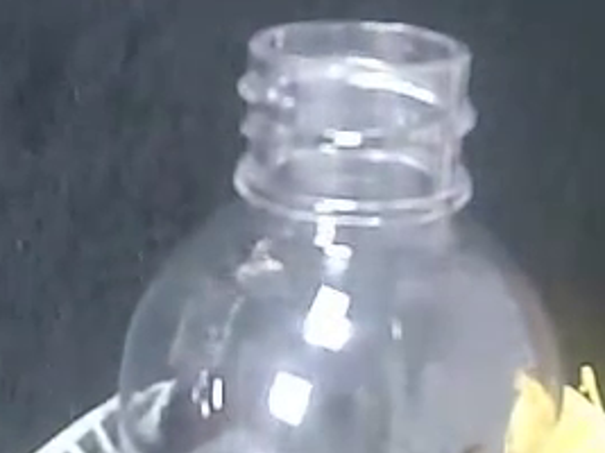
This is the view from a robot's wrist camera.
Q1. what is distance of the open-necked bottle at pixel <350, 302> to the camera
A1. ~10.2 cm

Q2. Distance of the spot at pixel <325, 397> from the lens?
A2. ~9.6 cm

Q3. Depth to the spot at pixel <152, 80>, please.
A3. ~23.1 cm

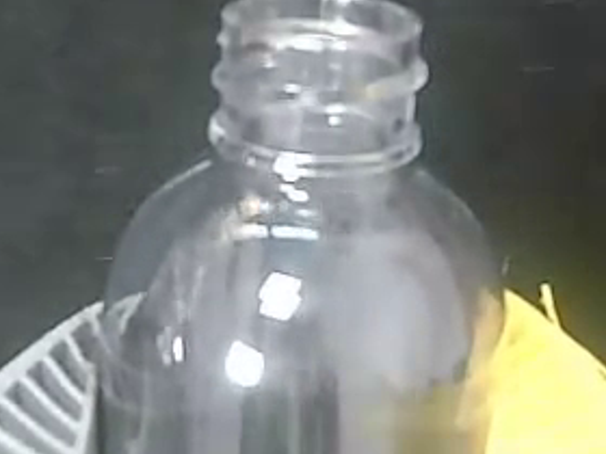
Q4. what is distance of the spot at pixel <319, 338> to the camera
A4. ~9.9 cm

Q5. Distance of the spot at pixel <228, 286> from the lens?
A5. ~10.1 cm

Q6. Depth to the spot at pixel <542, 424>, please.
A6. ~10.6 cm

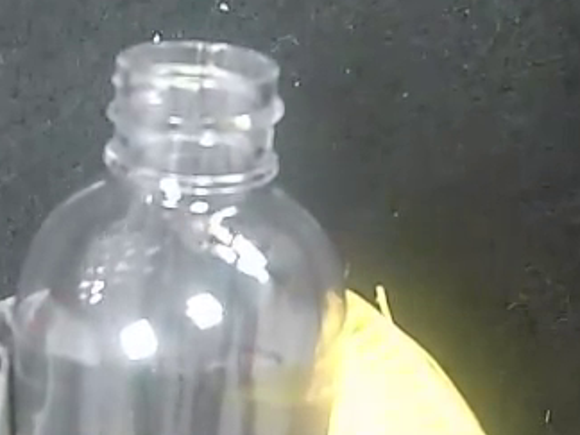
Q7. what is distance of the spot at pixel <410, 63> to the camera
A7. ~17.7 cm

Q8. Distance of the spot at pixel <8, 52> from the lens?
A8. ~17.0 cm

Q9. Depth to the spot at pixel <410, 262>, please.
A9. ~18.9 cm

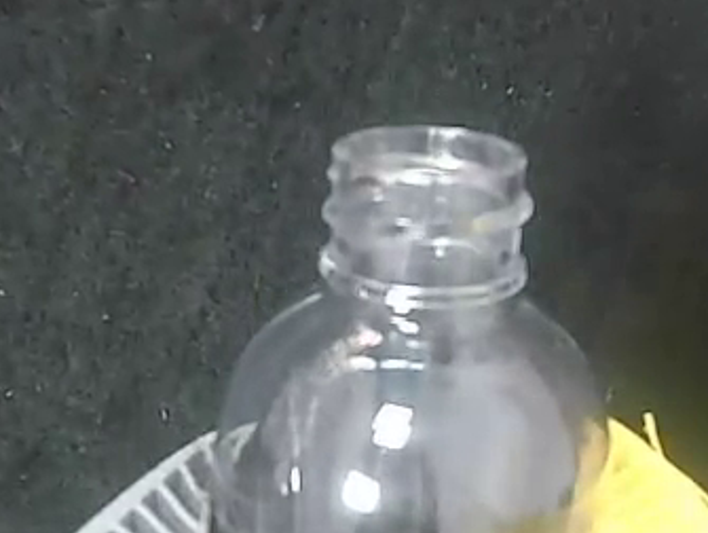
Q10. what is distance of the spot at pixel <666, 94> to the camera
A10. ~15.8 cm

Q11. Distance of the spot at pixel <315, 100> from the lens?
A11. ~16.0 cm

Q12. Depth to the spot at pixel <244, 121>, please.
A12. ~16.1 cm

